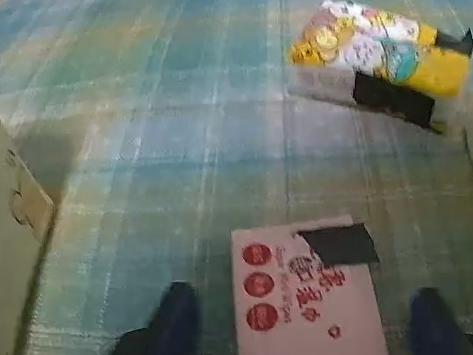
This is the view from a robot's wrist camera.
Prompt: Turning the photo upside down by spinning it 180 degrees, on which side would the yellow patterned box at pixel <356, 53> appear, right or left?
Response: left

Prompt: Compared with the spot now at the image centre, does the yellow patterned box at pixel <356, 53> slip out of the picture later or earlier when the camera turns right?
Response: later

